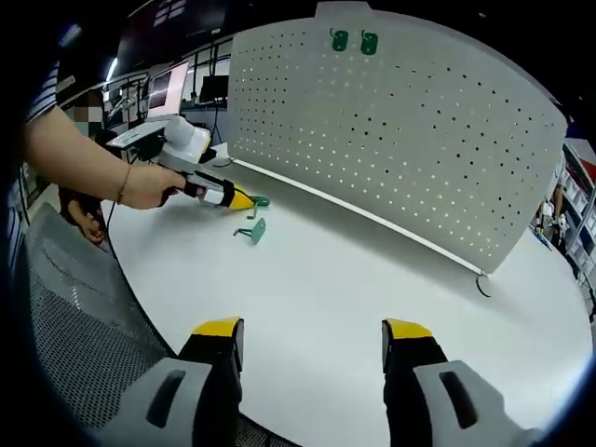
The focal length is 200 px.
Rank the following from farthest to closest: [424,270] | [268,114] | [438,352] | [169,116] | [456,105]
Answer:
[169,116] > [268,114] > [424,270] > [456,105] > [438,352]

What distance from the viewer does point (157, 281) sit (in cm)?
20.0

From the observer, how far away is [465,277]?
0.27 m

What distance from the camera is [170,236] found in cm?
26.5

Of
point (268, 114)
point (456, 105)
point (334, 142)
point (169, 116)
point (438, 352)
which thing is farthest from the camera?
point (169, 116)

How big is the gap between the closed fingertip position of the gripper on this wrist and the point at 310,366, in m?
0.09

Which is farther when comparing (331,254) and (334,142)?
(334,142)

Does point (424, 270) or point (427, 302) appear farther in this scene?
point (424, 270)

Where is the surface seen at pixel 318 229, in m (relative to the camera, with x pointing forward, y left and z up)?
(0.324, -0.014, -0.002)

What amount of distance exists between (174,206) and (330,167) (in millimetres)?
319

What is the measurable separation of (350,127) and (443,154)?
16.1cm

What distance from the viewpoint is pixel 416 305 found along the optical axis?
22.6 centimetres

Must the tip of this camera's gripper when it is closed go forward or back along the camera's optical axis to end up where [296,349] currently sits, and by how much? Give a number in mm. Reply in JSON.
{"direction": "forward", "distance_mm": 46}

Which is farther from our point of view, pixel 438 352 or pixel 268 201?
pixel 268 201

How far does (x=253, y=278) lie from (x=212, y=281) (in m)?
0.05

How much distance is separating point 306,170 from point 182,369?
0.39 metres

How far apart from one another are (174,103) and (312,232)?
713 mm

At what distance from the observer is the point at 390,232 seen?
34.5 centimetres

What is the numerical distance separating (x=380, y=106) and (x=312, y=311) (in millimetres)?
310

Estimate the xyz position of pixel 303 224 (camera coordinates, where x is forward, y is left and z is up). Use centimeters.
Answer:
(32.9, 1.0, 0.6)

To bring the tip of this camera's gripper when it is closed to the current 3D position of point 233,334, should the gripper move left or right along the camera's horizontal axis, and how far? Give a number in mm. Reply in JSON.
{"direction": "left", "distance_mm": 49}

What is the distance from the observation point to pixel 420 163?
0.876 feet

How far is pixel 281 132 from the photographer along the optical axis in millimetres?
377

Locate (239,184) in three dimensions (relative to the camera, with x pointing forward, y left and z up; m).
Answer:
(0.408, 0.153, 0.096)

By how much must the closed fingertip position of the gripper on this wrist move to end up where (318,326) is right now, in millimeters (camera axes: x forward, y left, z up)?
(70, 2, -52)

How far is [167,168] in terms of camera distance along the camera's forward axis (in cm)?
22.3

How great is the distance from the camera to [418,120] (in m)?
0.23
